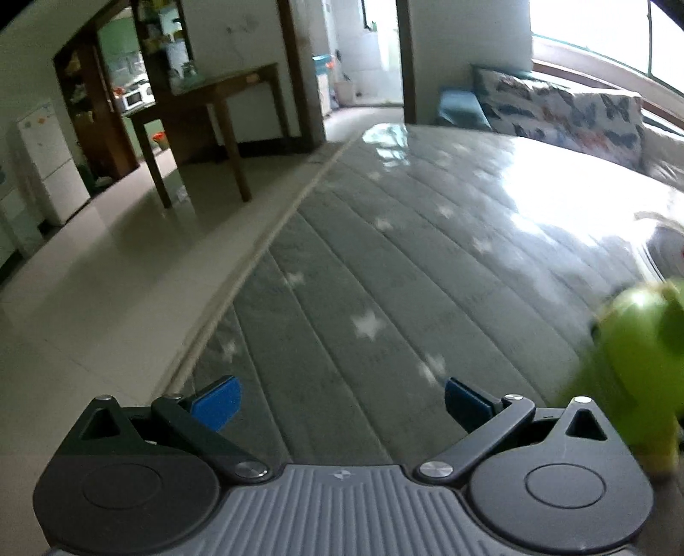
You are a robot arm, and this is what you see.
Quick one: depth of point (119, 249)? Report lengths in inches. 69.4 inches, roughly.
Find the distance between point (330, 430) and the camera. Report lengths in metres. Its depth is about 0.183 metres.
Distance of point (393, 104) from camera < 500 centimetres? Yep
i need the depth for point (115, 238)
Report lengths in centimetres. Somewhere near 189.0 centimetres.
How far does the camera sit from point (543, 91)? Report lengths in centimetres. The depth is 121.0 centimetres.
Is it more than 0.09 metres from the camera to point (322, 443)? Yep
